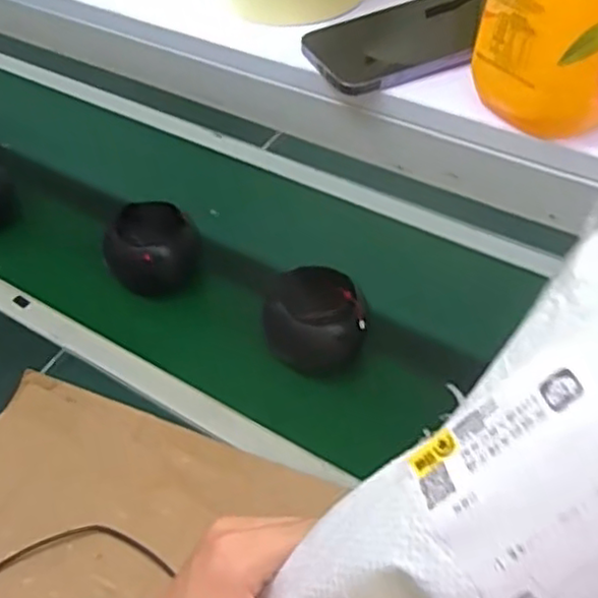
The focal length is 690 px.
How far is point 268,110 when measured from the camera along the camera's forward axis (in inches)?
19.16

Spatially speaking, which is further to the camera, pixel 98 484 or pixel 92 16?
pixel 98 484

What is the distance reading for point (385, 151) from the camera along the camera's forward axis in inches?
18.02

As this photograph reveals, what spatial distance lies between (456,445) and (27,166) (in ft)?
3.203

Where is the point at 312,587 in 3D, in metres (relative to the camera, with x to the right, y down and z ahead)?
(0.004, 0.115, 0.288)

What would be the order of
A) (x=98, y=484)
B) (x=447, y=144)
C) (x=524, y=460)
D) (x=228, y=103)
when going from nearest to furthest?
(x=524, y=460) < (x=447, y=144) < (x=228, y=103) < (x=98, y=484)

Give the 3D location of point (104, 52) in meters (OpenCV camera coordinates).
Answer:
(-0.159, -0.200, 0.535)

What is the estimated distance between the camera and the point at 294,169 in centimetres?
116.0

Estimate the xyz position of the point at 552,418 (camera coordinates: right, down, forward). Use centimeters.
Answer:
(7.9, 3.7, 23.4)

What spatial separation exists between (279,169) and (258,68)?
2.316ft

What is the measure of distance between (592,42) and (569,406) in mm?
199

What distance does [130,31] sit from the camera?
496mm

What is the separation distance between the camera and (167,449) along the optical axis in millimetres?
800

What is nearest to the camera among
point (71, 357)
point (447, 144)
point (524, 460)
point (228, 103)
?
point (524, 460)

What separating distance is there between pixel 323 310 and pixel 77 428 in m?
0.327

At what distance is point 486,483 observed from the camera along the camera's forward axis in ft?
0.798

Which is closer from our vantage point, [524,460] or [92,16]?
[524,460]

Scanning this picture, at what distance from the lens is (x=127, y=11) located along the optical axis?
19.25 inches

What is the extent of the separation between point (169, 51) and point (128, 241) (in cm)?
45.4

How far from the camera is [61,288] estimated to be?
105.5cm

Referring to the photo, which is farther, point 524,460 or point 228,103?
point 228,103

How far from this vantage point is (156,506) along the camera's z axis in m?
0.762

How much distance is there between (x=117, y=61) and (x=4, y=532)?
529 millimetres
